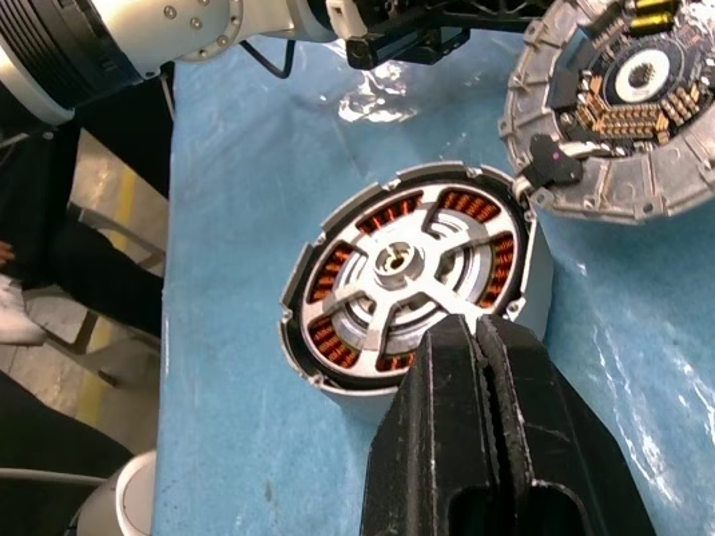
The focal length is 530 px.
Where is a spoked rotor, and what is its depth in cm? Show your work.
Pixel: (410, 277)
Opposite edges: (285, 346), (523, 205)
Size in the image = sqrt((523 - 285)^2 + (346 - 205)^2) = 277 px
True size: about 8.9 cm
Distance = focal length * true size / size in the image = 530 * 8.9 / 277 = 17.0 cm
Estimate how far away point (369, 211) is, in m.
0.195
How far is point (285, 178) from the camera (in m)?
0.307
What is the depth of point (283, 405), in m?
0.210
